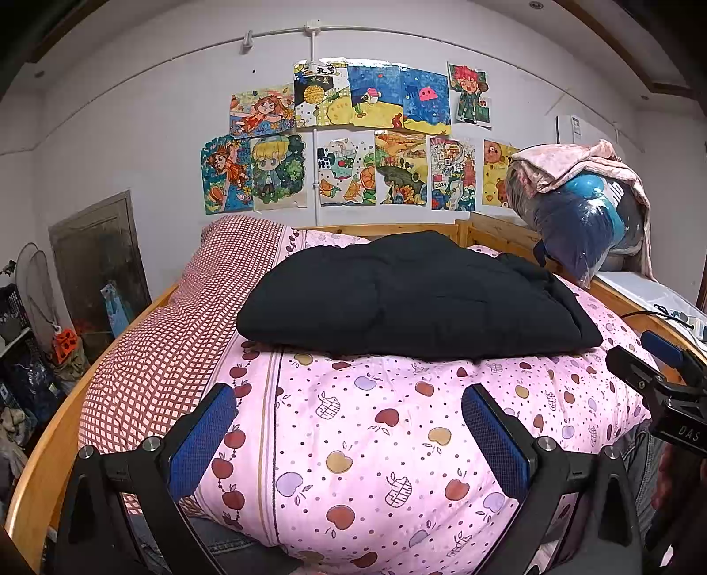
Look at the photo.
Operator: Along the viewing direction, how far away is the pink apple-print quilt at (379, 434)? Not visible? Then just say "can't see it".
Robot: 19.7 centimetres
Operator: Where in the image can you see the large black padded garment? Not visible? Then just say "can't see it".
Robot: (410, 297)
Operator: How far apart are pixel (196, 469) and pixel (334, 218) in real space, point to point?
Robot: 125.5 centimetres
